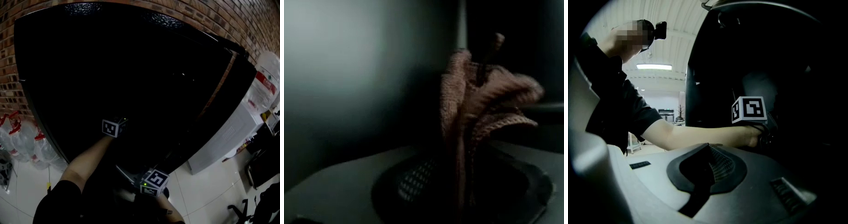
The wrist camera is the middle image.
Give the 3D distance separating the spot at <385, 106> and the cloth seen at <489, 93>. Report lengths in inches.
3.5 in
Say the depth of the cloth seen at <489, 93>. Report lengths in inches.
3.7 in
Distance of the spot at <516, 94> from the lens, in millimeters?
89 mm
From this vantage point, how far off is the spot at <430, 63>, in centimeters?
14.9 cm
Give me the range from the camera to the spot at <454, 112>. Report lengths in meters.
0.106 m
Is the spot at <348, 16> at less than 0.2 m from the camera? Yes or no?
yes
